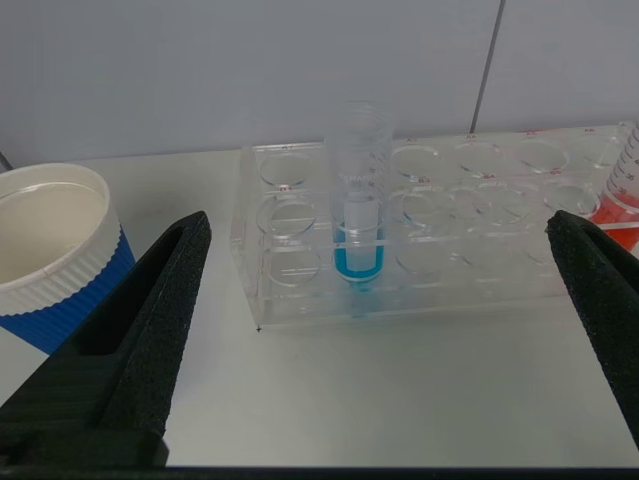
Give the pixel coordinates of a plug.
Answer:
I'd need a view that shows the plug, and this one doesn't.
Point to a blue tube, then give the depth in cm.
Answer:
(359, 220), 21.1 centimeters
